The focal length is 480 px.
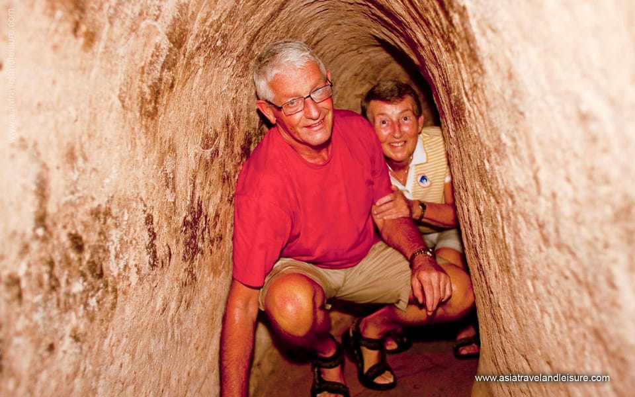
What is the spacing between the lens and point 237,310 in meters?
2.34

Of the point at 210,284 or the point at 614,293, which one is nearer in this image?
the point at 614,293

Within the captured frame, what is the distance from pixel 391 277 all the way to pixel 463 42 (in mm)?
1567

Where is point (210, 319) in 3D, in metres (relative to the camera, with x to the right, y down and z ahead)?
(-0.56, 0.63, 2.49)

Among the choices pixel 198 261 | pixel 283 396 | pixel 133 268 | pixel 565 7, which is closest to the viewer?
pixel 565 7

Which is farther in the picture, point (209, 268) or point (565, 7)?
point (209, 268)

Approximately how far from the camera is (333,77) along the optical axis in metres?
3.54

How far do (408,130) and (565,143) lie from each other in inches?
69.3

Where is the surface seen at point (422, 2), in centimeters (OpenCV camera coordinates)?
(43, -81, 196)

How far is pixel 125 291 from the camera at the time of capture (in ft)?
5.75

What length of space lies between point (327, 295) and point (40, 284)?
1.70m

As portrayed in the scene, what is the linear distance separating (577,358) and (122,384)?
61.5 inches

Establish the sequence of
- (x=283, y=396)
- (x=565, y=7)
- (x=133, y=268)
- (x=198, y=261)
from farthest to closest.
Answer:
(x=283, y=396) → (x=198, y=261) → (x=133, y=268) → (x=565, y=7)

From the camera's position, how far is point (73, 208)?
1.48 metres

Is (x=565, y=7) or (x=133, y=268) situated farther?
(x=133, y=268)

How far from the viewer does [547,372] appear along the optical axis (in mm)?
1620

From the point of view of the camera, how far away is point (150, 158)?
183 centimetres

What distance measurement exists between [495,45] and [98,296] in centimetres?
152

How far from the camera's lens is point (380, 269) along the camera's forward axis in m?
2.88

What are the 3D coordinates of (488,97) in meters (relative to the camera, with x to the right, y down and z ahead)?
(0.58, -0.34, 1.61)

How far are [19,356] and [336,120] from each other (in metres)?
2.00

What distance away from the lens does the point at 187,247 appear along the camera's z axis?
2201mm

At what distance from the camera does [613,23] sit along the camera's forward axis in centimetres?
108
